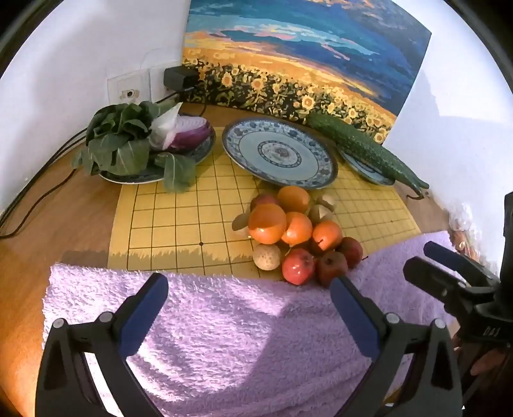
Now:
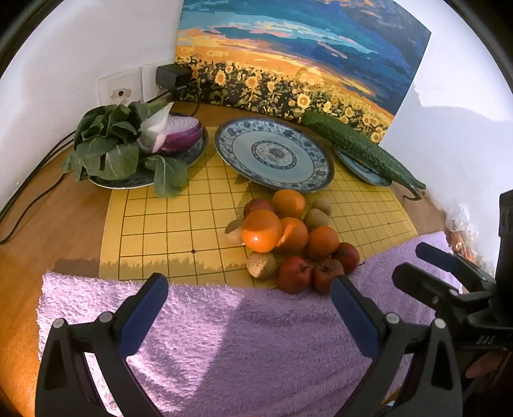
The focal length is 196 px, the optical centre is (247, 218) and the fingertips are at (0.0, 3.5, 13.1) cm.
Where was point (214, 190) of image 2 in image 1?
[221, 186]
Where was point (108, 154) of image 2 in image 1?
[120, 150]
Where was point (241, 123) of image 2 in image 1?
[248, 124]
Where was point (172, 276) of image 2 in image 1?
[179, 267]
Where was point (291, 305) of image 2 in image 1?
[296, 296]
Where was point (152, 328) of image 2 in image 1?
[158, 318]
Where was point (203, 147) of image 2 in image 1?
[211, 146]
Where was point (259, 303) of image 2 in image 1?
[264, 294]
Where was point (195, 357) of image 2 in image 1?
[200, 346]
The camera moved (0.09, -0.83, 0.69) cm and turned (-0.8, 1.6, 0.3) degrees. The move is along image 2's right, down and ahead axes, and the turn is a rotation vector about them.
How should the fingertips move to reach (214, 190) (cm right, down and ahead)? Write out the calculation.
Match in image 1: (221, 186)
Lens distortion: small
Corrected for the turn = (221, 186) rotated by (0.8, -1.6, -0.3) degrees = (215, 183)
Parallax in y = 183 - 190 = -7 px, too small to triangulate
Depth ≈ 21.8 cm
Right of the camera ≈ -3.8 cm
Down from the camera ≈ -3.2 cm
Offset = (right, down, depth) - fingertips = (-3.8, -3.2, 21.8) - (0.0, 3.5, 13.1) = (-3.8, -6.7, 8.7) cm
Is that point where the fingertips would close? no
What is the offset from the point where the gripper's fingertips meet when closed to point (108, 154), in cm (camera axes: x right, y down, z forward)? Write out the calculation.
Match in image 1: (120, 150)
Lens distortion: too large to triangulate
Depth ≈ 14.3 cm
Right of the camera ≈ -13.1 cm
Down from the camera ≈ -6.0 cm
Offset = (right, down, depth) - fingertips = (-13.1, -6.0, 14.3) - (0.0, 3.5, 13.1) = (-13.1, -9.5, 1.2) cm
Is that point where the fingertips would close? no
